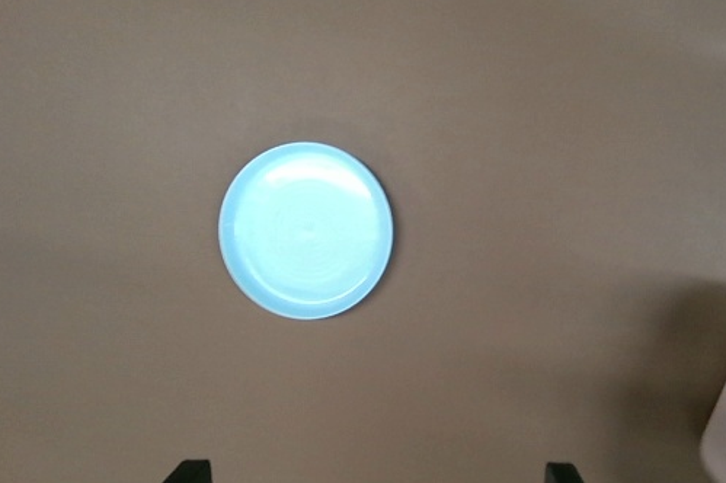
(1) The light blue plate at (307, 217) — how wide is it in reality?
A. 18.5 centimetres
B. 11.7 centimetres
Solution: A.
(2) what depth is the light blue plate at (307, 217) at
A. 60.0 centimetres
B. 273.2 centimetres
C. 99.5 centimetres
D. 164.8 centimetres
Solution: A.
